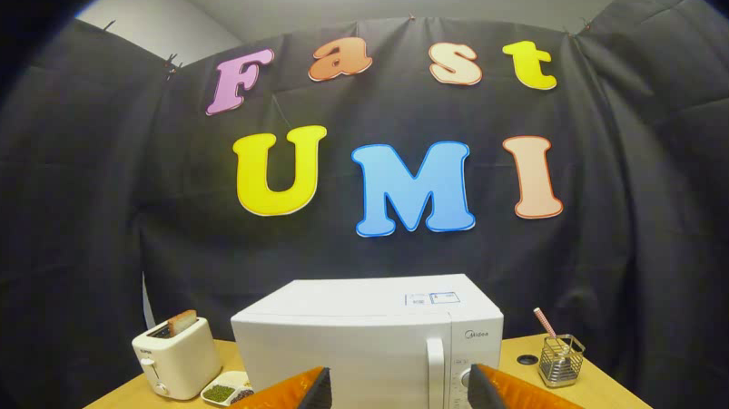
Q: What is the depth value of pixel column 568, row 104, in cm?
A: 77.0 cm
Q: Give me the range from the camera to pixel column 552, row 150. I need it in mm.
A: 766 mm
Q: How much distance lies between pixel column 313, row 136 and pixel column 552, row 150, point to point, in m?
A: 0.725 m
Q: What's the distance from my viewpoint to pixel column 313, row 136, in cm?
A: 88.9 cm
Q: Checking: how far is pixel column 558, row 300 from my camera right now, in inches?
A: 26.9 in
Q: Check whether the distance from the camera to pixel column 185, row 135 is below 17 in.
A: No
